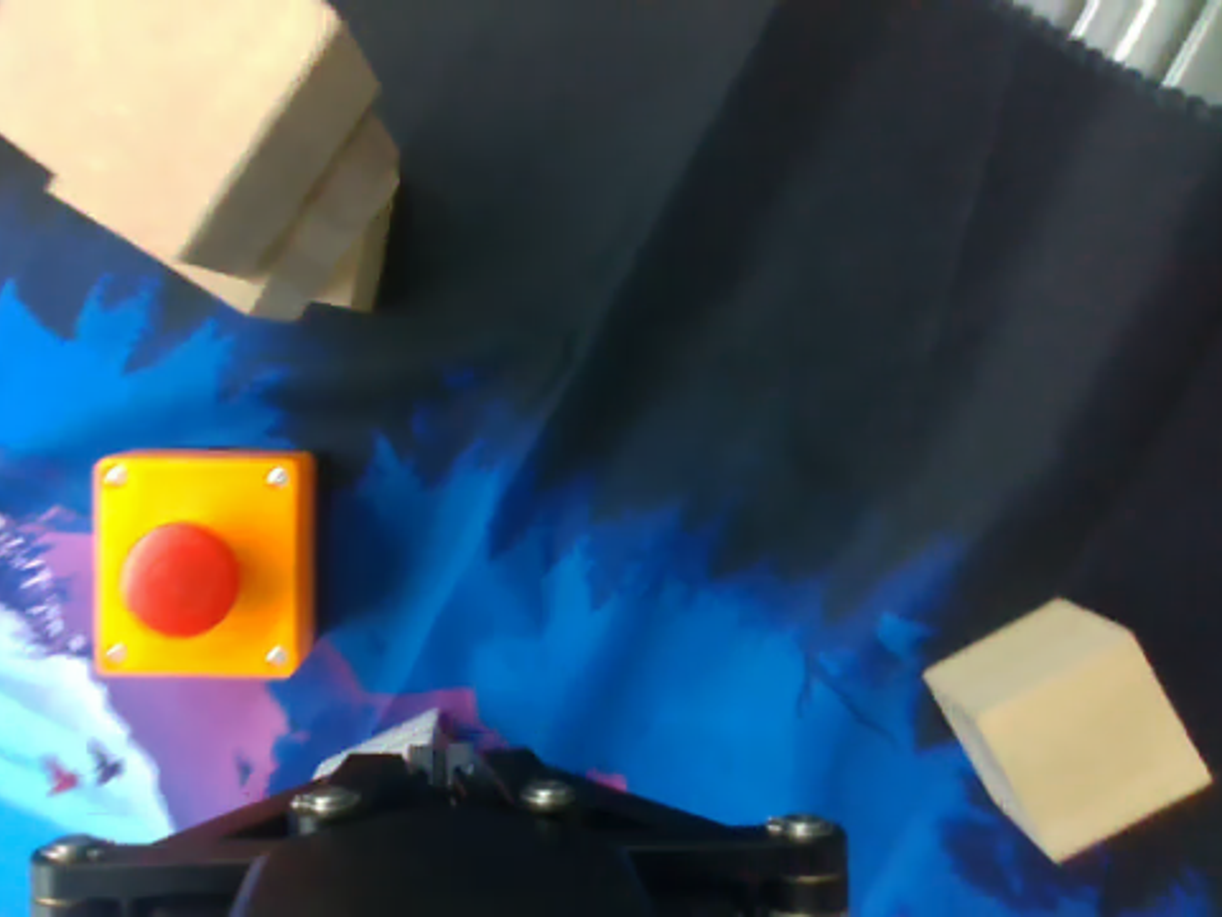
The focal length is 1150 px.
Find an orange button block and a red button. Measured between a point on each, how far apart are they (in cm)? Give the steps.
Orange button block: pixel (202, 510), depth ≈ 42.1 cm
Red button: pixel (179, 576), depth ≈ 40.1 cm
Difference in the image plane ≈ 2.2 cm
Depth difference = 42.1 - 40.1 = 2.0 cm
Straight-line distance = √(difference in the image plane² + depth difference²) = √(2.2² + 2.0²) = 3.0 cm
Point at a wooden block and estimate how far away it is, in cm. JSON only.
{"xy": [184, 103], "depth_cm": 23.2}
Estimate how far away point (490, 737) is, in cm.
48.1
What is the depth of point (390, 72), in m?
0.469
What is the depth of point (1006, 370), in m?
0.459
